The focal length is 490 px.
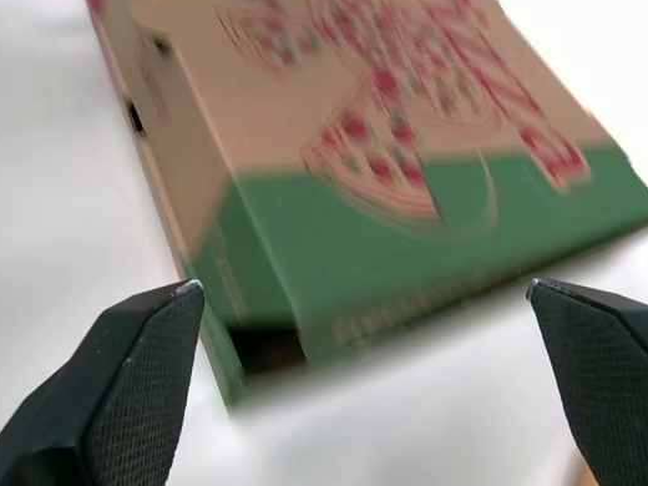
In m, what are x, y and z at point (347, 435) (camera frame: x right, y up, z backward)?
(0.009, -0.076, -0.192)

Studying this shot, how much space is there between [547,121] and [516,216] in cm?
7.5

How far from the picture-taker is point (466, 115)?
21.2cm

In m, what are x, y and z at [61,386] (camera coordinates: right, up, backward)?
(-0.034, -0.018, -0.063)

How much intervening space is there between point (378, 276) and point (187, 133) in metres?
0.078

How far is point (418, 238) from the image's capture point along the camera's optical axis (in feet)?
0.518

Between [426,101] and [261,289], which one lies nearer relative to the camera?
[261,289]

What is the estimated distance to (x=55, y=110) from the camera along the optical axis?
0.792 ft

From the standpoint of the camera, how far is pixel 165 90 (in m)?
0.172

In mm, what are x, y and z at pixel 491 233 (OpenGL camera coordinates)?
(61, 3, -177)

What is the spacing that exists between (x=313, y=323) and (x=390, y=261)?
0.034 m

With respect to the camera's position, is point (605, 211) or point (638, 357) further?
point (605, 211)

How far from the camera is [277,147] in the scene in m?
0.153

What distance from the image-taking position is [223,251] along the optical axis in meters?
0.148

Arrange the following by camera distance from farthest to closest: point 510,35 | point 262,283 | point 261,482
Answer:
point 510,35
point 261,482
point 262,283

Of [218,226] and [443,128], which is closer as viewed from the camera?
[218,226]

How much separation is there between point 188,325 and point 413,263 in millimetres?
79

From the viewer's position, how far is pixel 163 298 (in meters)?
0.084

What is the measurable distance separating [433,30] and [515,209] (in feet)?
0.351

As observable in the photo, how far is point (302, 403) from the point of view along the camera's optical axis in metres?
0.195

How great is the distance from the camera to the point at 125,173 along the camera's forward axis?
232mm

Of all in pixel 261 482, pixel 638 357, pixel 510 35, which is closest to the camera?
pixel 638 357

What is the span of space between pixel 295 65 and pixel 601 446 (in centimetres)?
15.3
